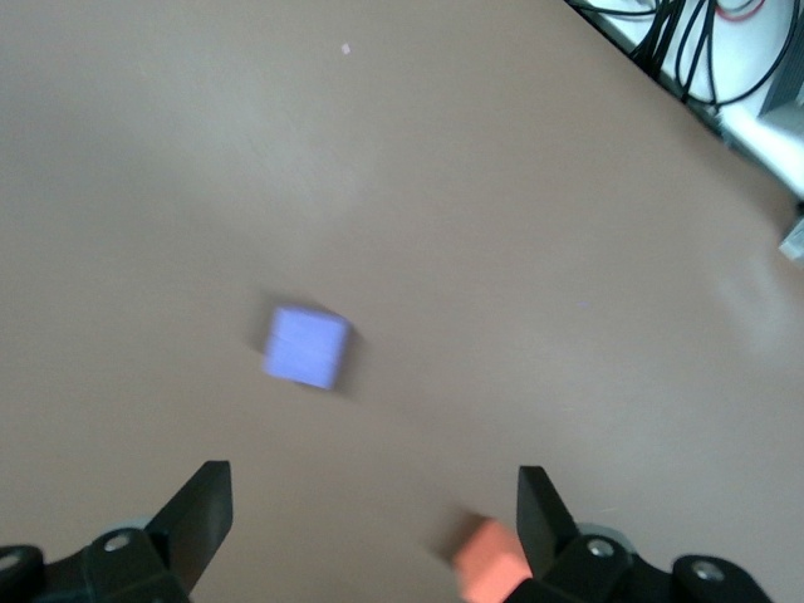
Viewed through the wrist-mounted camera, the orange block is displaced vertically from the gripper's boresight by 8 inches down.
The distance from the fingertips to the purple cube is 12 inches.
Measured left/right from the fingertips, the orange block sits 4 inches to the right.
The orange block has a depth from the camera of 18 inches.
